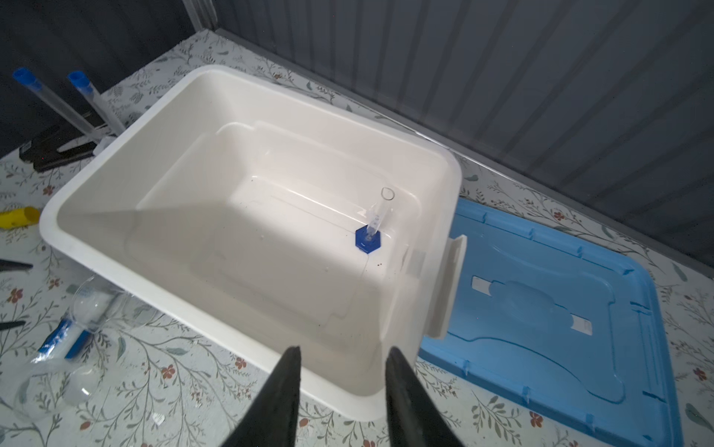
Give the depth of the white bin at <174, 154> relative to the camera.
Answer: 29.6 cm
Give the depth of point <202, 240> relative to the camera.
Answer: 37.8 cm
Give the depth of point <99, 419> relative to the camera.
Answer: 28.9 cm
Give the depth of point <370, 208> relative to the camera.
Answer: 37.2 cm
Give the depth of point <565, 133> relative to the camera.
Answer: 40.0 cm
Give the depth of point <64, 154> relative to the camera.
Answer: 42.9 cm
